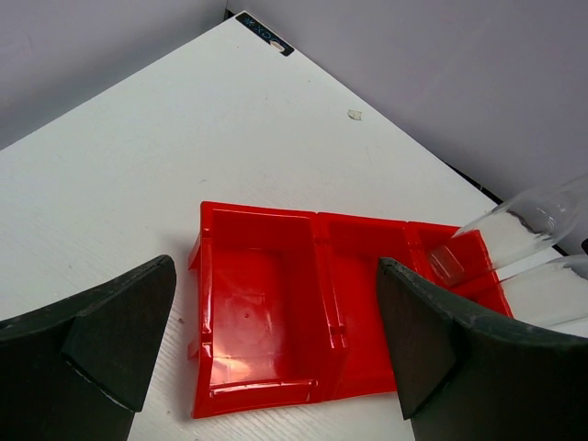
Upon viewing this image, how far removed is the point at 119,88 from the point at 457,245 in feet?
1.50

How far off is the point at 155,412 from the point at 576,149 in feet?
2.26

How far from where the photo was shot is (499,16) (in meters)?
0.49

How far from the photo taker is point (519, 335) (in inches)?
2.65

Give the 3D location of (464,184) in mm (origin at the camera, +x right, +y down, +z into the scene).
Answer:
(316, -71, 638)

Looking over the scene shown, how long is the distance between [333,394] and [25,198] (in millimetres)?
353

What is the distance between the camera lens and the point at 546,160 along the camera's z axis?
23.66 inches

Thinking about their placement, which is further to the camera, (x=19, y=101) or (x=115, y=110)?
(x=115, y=110)

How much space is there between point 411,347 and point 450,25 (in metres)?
0.57

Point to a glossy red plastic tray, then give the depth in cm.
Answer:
(257, 303), 38.6 cm

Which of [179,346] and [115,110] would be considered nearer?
[179,346]

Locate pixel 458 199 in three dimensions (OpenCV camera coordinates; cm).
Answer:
(29.3, -4.1, 61.3)

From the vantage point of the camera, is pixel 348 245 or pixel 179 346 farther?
pixel 348 245

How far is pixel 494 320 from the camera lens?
0.268ft

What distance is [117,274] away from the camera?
0.35 metres

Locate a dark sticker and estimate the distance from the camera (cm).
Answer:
(264,33), 62.0 cm

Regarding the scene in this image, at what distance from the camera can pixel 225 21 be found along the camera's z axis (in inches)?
23.47

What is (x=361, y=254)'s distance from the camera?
0.45 m

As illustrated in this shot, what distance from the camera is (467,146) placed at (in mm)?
646
